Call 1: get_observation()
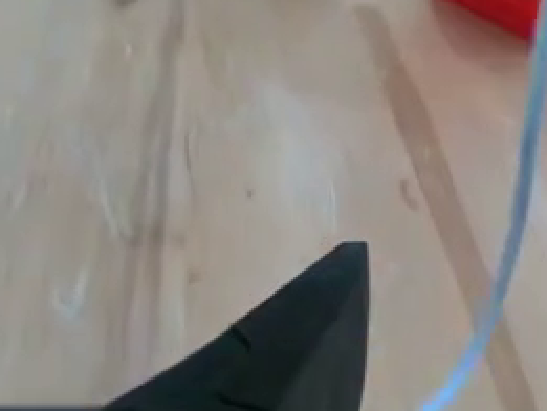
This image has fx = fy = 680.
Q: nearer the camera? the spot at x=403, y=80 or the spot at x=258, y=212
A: the spot at x=258, y=212
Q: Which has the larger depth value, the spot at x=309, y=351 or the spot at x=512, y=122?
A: the spot at x=512, y=122
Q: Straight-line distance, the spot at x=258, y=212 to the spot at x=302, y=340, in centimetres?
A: 17.6 centimetres
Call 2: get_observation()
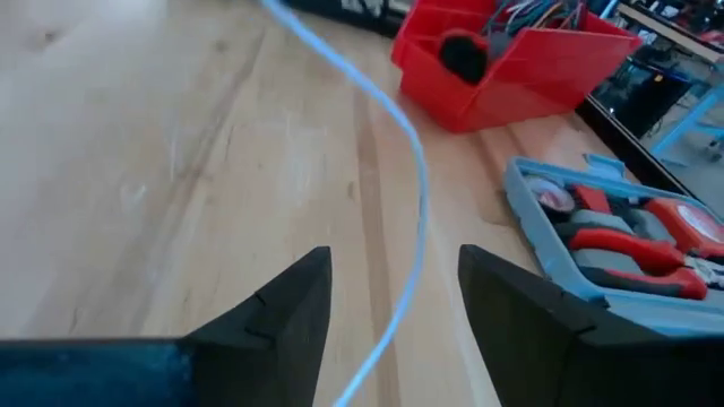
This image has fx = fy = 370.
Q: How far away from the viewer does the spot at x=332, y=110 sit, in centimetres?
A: 29.2 centimetres
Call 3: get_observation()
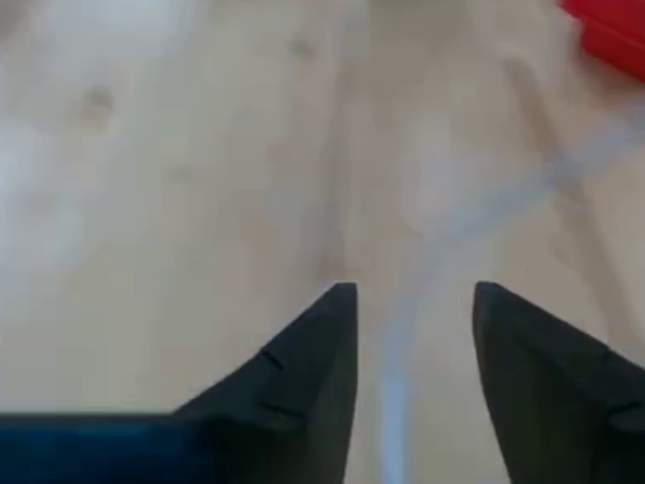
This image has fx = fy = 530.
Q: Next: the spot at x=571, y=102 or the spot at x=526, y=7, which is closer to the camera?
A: the spot at x=571, y=102
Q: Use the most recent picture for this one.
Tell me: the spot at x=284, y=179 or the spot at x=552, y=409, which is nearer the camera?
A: the spot at x=552, y=409
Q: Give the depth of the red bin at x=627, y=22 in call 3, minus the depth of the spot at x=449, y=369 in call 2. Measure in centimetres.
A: 9.9 centimetres
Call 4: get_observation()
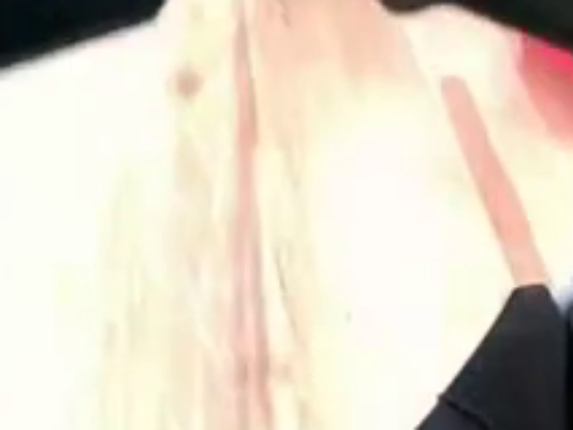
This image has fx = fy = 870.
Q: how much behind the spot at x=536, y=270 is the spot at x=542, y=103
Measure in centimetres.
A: 7.3 centimetres
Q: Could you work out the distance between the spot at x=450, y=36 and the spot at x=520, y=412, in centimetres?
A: 39.3 centimetres
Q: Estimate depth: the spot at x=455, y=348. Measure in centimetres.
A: 30.3 centimetres
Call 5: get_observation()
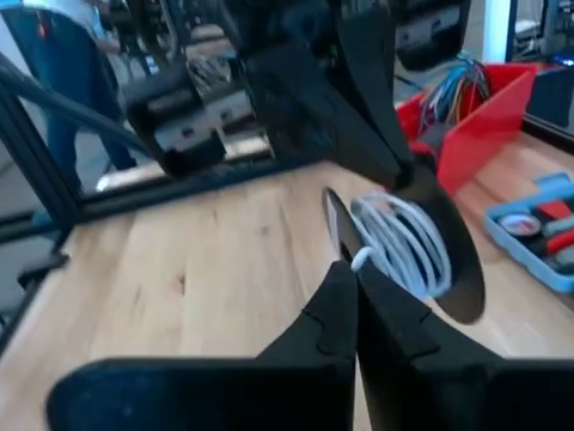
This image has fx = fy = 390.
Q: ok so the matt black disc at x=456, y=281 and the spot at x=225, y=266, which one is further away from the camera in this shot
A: the spot at x=225, y=266
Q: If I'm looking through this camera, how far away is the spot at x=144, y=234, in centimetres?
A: 55.2 centimetres
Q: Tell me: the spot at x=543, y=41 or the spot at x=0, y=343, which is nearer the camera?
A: the spot at x=0, y=343
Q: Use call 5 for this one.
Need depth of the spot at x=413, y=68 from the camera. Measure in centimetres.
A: 21.9 centimetres
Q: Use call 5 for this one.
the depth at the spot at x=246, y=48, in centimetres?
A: 16.7 centimetres
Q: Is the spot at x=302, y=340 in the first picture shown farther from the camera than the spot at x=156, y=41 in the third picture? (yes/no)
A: no
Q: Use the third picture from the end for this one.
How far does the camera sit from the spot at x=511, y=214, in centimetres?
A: 21.7 centimetres
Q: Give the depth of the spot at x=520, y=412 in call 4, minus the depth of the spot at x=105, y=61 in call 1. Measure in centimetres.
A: -24.6 centimetres
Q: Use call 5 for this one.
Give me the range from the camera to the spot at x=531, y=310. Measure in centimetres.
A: 31.0 centimetres
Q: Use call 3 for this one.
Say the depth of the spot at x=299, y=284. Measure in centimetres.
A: 19.8 centimetres
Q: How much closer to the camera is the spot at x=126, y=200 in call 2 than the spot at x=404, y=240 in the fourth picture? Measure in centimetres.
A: 16.6 centimetres
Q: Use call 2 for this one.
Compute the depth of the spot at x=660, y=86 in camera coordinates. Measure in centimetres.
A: 242.3 centimetres
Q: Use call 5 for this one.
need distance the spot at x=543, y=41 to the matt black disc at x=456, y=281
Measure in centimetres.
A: 379.1 centimetres
